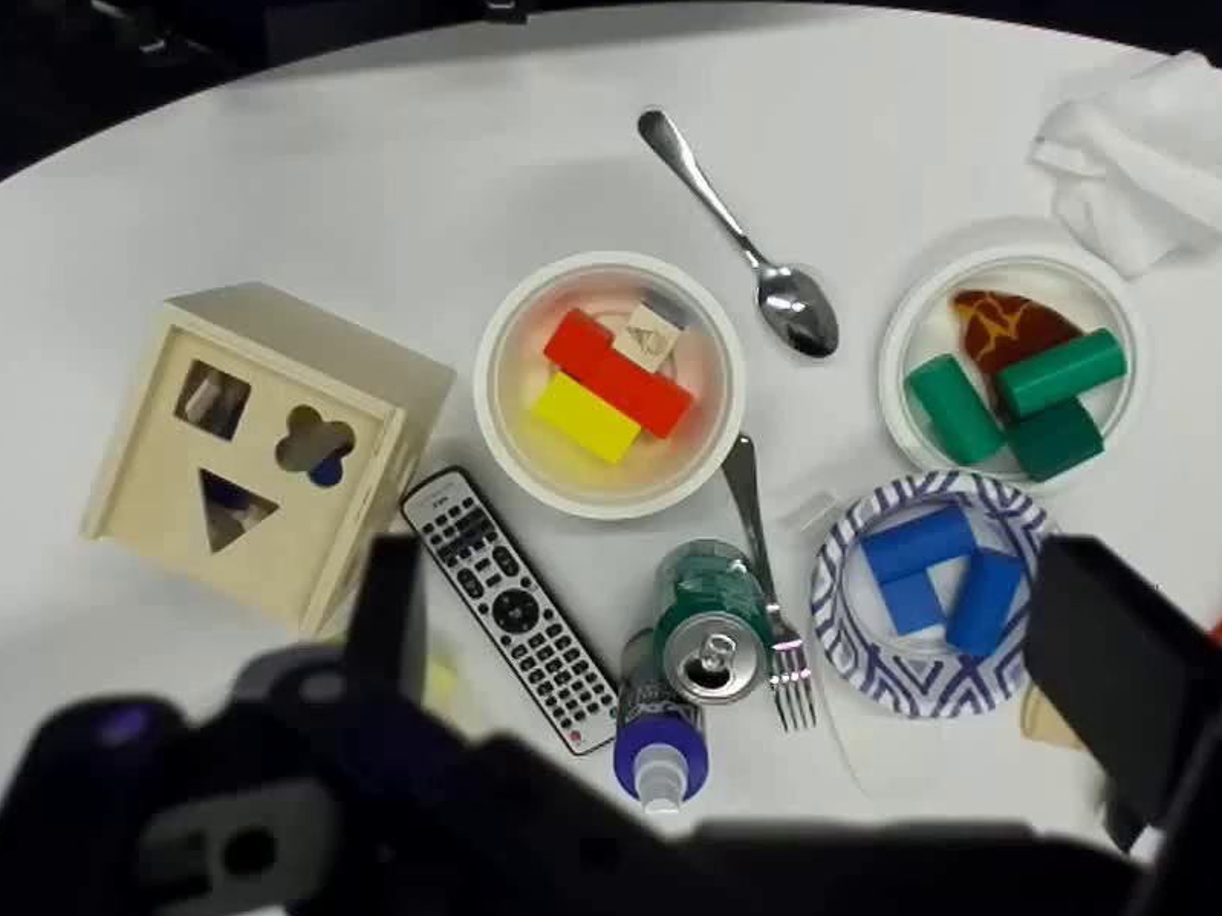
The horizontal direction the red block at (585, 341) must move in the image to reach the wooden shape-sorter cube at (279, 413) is left.
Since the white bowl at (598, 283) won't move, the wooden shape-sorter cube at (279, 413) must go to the right in the image to meet it.
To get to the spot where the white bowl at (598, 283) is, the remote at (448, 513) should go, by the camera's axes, 0.092 m to the right, 0.139 m up and 0.053 m back.
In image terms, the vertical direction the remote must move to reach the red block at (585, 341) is up.
